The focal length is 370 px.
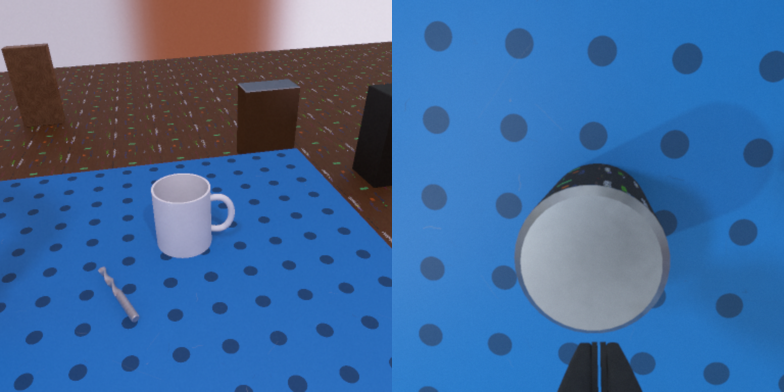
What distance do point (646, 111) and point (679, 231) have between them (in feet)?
0.300

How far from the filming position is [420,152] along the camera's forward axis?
0.281 meters

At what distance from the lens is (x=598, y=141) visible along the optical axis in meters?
0.272

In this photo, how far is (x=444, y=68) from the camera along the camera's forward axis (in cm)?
26.9

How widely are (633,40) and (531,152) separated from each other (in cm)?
10.6

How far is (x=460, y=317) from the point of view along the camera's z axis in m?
0.304

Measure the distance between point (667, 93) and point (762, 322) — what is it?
0.618 ft

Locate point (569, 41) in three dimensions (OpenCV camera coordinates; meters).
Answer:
(-0.013, -0.107, 0.261)

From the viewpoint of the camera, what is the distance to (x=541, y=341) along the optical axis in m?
0.304

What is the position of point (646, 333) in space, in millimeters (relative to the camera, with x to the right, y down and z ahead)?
(47, 109, 298)

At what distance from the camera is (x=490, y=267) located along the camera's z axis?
11.61 inches

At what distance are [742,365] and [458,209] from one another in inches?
10.01

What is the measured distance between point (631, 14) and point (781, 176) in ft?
0.506

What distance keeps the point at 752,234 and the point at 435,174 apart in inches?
9.51

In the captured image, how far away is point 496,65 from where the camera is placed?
0.266m

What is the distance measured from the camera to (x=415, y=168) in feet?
0.930

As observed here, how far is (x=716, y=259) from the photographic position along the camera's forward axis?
11.17 inches

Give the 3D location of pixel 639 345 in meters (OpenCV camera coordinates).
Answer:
(0.041, 0.120, 0.300)
